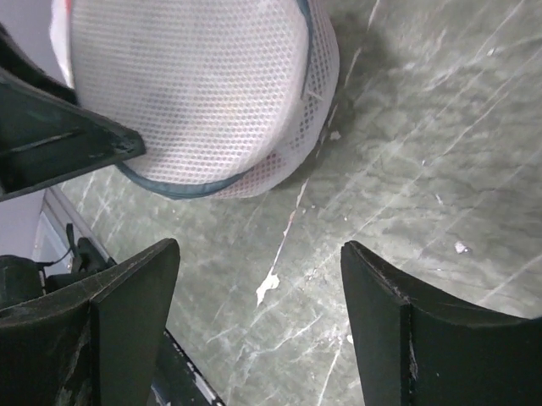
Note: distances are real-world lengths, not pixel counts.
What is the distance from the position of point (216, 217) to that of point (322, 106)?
16.1 cm

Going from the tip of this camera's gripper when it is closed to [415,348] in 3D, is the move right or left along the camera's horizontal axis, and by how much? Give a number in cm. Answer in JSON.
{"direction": "right", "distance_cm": 3.3}

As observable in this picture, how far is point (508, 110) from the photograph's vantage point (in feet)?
0.631

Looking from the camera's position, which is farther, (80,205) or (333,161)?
(80,205)

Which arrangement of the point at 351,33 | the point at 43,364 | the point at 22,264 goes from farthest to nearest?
the point at 22,264 > the point at 351,33 > the point at 43,364

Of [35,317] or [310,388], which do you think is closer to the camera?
[35,317]

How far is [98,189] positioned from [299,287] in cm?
37.4

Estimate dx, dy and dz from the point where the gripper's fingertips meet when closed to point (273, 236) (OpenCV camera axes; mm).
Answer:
(6, 9, 150)

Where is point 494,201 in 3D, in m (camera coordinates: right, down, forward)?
(0.120, -0.001, 0.195)

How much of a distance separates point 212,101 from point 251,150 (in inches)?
1.62

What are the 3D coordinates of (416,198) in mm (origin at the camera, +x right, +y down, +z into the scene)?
(89, -3, 224)

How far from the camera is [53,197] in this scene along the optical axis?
0.645 meters

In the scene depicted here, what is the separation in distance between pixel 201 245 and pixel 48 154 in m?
0.179

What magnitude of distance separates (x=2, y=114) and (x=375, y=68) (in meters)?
0.223

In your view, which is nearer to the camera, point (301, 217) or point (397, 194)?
point (397, 194)

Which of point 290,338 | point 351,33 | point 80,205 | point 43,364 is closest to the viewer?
point 43,364

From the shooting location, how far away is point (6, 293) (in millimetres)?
376

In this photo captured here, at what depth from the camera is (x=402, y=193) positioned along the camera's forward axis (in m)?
0.229

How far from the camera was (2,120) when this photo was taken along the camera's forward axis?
0.641 feet

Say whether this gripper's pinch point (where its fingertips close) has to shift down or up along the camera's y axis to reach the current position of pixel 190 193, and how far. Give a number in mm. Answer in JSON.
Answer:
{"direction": "up", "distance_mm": 24}

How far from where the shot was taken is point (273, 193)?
0.989ft

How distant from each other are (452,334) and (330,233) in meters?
0.207

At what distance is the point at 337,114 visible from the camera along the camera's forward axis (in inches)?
10.40

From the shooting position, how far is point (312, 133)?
0.788 ft

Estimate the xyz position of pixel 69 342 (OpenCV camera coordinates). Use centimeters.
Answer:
(-3.9, 2.7, 7.1)

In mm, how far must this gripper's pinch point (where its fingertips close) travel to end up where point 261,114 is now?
98

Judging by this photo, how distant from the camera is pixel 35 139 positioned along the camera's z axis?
0.667 feet
